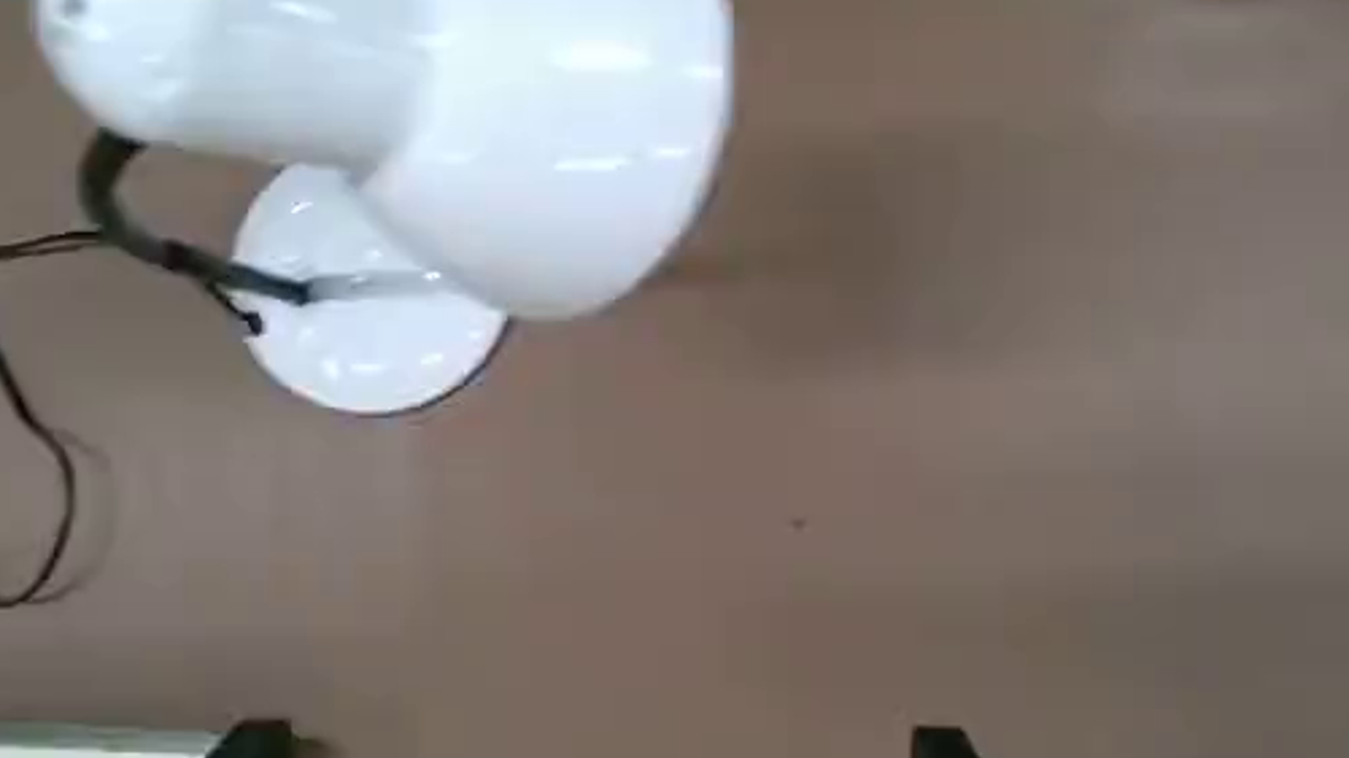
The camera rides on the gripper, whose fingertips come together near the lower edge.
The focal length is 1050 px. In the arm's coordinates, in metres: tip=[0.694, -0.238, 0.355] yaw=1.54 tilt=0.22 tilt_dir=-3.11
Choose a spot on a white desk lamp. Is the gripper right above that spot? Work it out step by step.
White desk lamp: pixel (481, 74)
Going straight down, the gripper lands at: (667, 571)
Offset right in the picture ≈ -0.033 m
Offset up in the picture ≈ 0.127 m
Picture right, in the arm's axes = (cos(yaw), sin(yaw)) = (cos(1.54), sin(1.54)) = (0.031, 1.000)
Picture up, in the arm's axes = (-sin(yaw), cos(yaw)) = (-1.000, 0.031)
Move = offset right × picture right + offset up × picture up = -0.033 × (0.031, 1.000) + 0.127 × (-1.000, 0.031) = (-0.128, -0.029) m
Target = tip + move = (0.694, -0.238) + (-0.128, -0.029) = (0.566, -0.267) m
Distance to move = √((-0.128)² + (-0.029)²) = 0.131 m
Lined up (within 0.02 m)? 0.131 ≥ 0.02, so no
